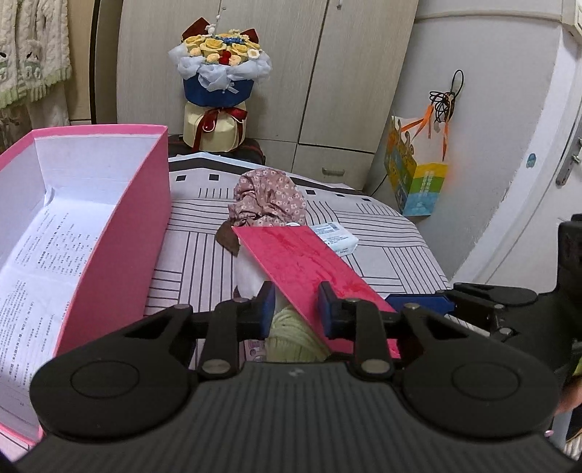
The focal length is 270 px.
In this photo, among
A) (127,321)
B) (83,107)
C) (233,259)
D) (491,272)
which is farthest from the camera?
(83,107)

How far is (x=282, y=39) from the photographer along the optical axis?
0.763 meters

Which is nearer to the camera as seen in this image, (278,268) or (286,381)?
(286,381)

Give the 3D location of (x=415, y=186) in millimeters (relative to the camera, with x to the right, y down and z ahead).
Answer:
(328, -102, 677)

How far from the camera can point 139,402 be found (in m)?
0.042

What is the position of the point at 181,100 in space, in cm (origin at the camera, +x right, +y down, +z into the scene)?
(-39.3, -43.3, 82.7)

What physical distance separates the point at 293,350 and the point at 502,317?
139 mm

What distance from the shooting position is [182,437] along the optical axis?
0.035m

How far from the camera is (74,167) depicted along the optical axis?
246 millimetres

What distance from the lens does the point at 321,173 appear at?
1.132 metres

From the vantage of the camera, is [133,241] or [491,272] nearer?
[133,241]

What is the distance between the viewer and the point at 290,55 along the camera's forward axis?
0.805 meters

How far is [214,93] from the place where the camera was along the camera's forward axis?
62.0cm

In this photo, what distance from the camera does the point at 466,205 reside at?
1.971ft

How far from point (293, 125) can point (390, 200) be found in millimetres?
469

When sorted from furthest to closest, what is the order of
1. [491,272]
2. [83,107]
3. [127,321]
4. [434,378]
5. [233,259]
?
[83,107] → [491,272] → [233,259] → [127,321] → [434,378]

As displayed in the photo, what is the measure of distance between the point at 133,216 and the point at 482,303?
0.875 feet

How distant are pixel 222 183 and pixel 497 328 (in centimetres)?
38.6

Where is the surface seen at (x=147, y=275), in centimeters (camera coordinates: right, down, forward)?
(-13.4, 4.7, 22.1)

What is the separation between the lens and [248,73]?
60.1cm

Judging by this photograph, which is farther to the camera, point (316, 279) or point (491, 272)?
point (491, 272)

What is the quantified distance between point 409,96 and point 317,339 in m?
1.020

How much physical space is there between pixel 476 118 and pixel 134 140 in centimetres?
74.7
